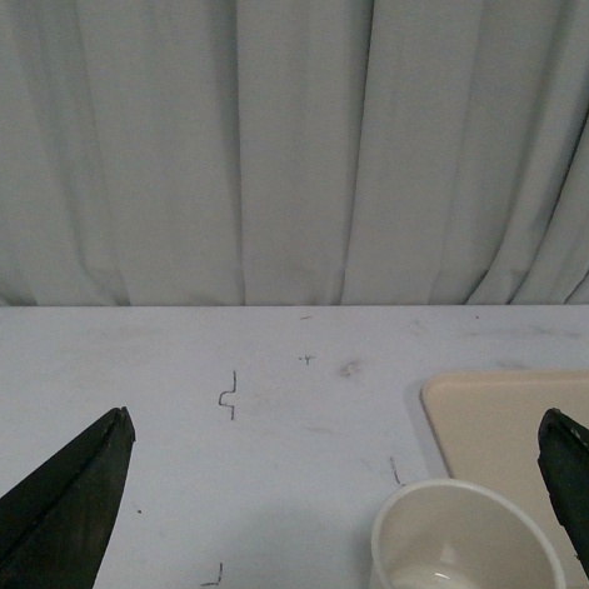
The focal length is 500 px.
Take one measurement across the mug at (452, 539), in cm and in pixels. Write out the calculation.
True span ≈ 9.3 cm
Edges: (372, 539), (547, 539)
Apparent span = 547 − 372 = 175 px
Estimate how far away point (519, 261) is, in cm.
58.5
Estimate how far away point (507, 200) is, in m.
0.541
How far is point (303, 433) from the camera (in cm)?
44.6
